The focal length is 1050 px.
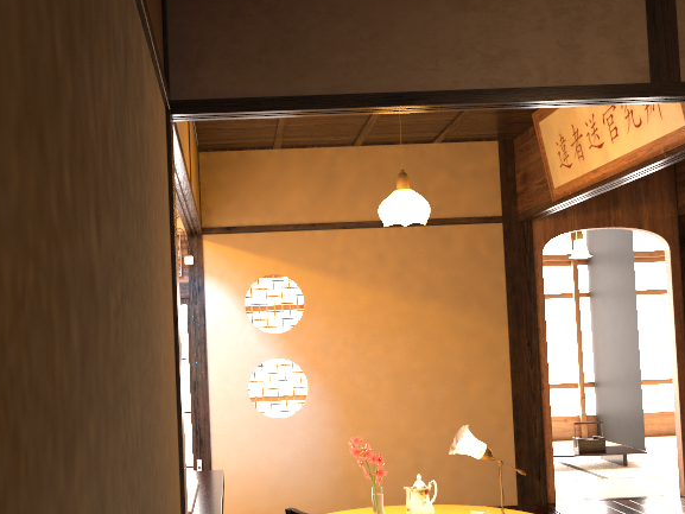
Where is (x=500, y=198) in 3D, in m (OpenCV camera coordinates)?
(1.12, -0.41, 7.66)

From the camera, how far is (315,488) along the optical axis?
7343mm

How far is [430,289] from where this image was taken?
24.8 feet

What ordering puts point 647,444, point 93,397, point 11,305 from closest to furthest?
point 11,305
point 93,397
point 647,444

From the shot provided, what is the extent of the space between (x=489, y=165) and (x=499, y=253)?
634 mm

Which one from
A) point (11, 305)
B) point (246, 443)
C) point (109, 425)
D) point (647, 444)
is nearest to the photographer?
point (11, 305)

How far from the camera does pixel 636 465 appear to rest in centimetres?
944

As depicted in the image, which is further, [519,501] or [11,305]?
[519,501]

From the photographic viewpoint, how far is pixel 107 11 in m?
1.75

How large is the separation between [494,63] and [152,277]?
1.67m

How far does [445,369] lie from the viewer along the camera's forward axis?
7.51 metres

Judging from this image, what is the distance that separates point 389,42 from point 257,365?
13.4 feet

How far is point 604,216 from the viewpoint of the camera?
7726 mm

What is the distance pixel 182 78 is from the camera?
11.7ft

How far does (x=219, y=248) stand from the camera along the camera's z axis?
7.41 metres

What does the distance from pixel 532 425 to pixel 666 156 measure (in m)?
2.96

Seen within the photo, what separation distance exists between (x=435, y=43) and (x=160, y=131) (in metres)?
1.07

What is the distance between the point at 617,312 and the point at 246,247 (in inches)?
204

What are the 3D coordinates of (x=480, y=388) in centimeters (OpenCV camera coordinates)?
(97, 94, 753)

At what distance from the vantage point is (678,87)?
374 cm

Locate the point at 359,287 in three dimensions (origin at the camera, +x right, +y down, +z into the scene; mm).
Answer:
(114, 221, 7496)

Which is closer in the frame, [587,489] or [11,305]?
[11,305]
